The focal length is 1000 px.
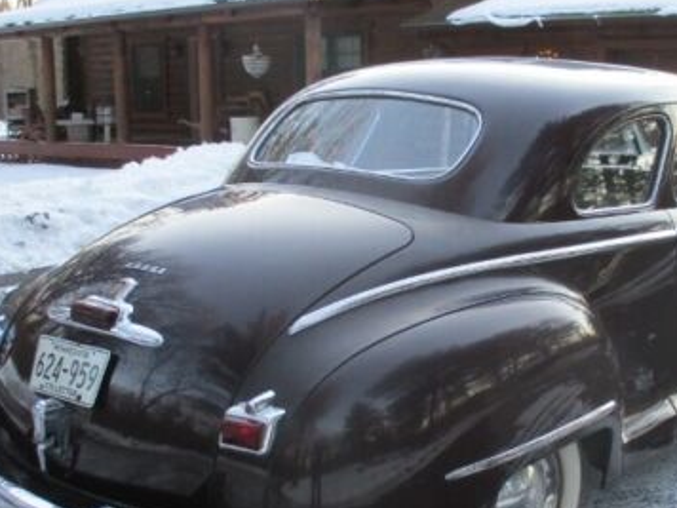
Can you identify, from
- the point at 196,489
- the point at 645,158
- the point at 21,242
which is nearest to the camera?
the point at 196,489

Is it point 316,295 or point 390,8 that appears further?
point 390,8

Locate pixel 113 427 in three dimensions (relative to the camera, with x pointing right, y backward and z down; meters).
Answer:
(-0.58, -2.64, 0.45)

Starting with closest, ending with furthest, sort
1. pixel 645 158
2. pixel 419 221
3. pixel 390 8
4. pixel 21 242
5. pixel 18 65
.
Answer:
pixel 419 221 → pixel 645 158 → pixel 21 242 → pixel 390 8 → pixel 18 65

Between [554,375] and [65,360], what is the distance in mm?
1353

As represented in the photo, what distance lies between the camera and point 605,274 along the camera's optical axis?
3.25 m

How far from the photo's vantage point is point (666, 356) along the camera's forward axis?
3506 millimetres

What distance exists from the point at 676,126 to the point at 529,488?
1.62 m

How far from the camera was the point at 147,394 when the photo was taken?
2582 mm

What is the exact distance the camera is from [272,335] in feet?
8.25

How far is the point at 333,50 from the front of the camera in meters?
18.9

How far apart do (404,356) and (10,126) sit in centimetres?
2271

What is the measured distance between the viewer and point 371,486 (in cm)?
238

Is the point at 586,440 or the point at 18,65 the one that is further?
the point at 18,65

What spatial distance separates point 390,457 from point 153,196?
904 cm

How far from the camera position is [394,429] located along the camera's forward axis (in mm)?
2410

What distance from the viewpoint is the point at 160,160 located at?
1356 cm

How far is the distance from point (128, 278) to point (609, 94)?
1.81 meters

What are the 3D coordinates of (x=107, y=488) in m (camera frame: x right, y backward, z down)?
(-0.60, -2.65, 0.61)

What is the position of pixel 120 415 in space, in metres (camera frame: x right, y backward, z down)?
(-0.56, -2.63, 0.42)

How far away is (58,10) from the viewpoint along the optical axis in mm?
19615

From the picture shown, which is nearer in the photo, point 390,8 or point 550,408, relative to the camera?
point 550,408

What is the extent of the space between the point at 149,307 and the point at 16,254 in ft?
22.7
